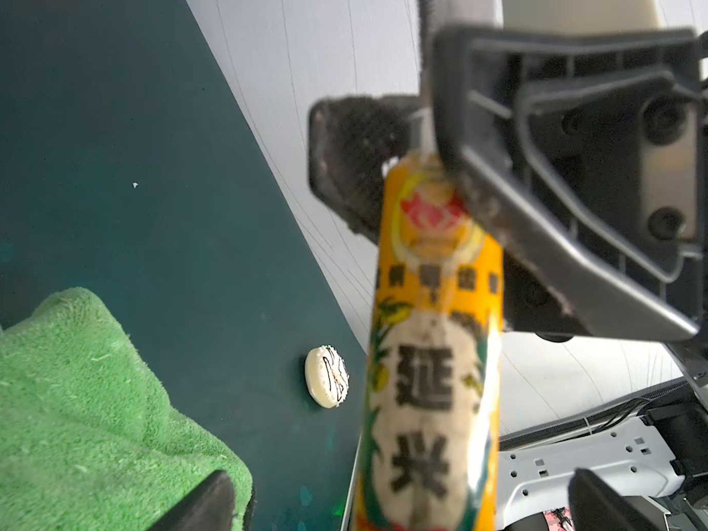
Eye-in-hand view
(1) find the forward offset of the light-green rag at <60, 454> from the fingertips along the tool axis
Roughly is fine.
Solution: Looks like 1 inch.
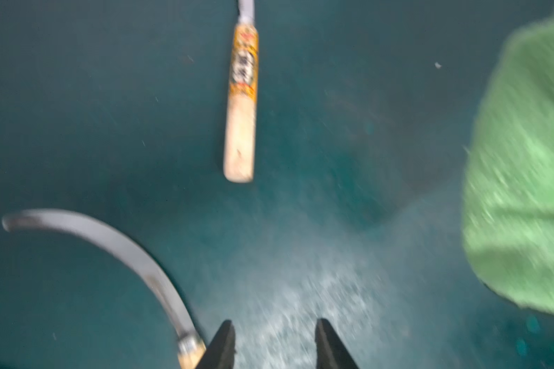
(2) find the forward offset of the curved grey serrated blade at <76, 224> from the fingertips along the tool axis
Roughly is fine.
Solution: Looks like 4 inches.
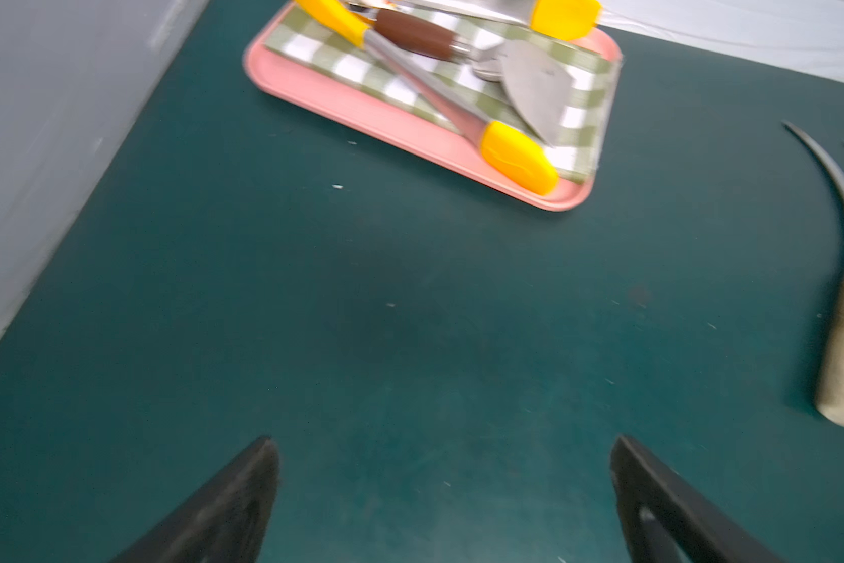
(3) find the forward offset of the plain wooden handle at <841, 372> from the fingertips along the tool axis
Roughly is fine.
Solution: Looks like 5 inches.
